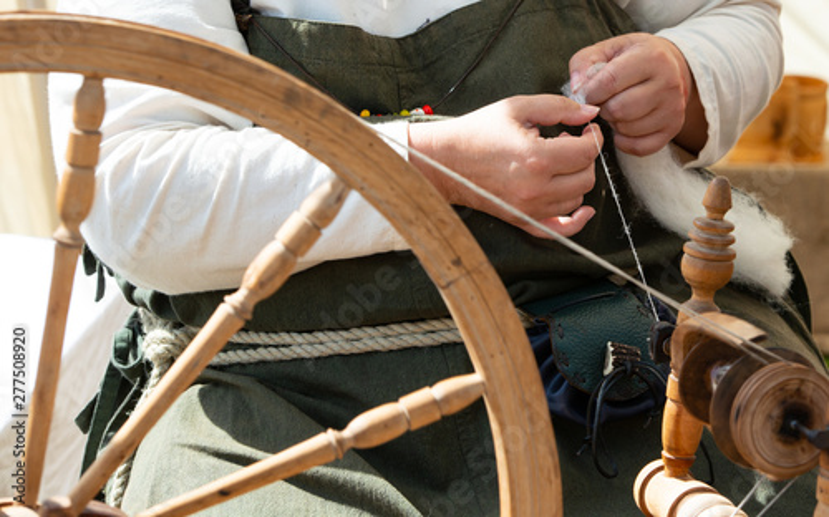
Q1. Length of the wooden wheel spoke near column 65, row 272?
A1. close to 286 millimeters

